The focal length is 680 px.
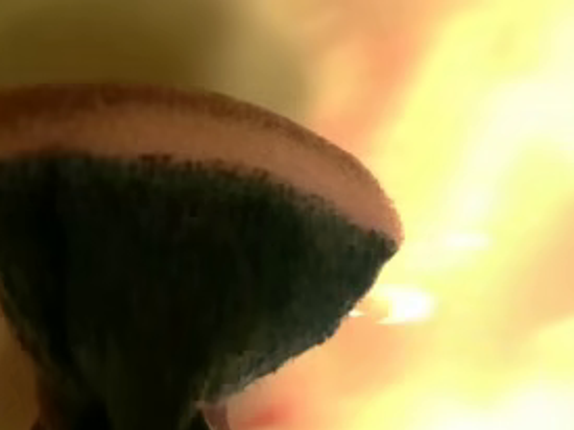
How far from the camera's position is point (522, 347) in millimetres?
137

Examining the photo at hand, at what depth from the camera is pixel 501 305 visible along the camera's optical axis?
5.12 inches

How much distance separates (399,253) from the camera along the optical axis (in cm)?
11.8

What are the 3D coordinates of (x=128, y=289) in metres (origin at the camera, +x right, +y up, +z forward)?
(-0.018, -0.009, 0.076)

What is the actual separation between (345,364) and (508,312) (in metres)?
0.03

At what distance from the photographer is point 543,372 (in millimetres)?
142

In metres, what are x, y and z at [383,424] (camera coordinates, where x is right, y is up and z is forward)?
(0.017, -0.039, 0.134)

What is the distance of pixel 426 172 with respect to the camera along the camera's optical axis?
0.378 ft

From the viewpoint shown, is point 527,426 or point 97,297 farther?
point 527,426

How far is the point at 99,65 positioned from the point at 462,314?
0.249 ft

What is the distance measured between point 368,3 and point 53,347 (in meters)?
0.06

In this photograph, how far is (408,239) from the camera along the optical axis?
11.8 cm

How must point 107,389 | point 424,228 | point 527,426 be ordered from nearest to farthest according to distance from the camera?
point 107,389, point 424,228, point 527,426

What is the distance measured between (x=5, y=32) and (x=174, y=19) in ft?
0.07

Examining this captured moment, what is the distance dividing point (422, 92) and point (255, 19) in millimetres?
29

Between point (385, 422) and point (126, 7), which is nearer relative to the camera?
point (126, 7)

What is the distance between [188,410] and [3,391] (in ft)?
0.16

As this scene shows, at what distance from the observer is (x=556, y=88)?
0.377ft

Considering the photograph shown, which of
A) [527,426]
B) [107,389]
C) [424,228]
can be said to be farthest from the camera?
[527,426]

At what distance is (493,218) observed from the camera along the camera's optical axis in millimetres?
123

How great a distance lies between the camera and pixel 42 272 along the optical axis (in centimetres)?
7.4

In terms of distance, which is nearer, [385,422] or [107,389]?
[107,389]

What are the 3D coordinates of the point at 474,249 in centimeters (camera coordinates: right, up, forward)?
(3.1, -0.6, 12.3)
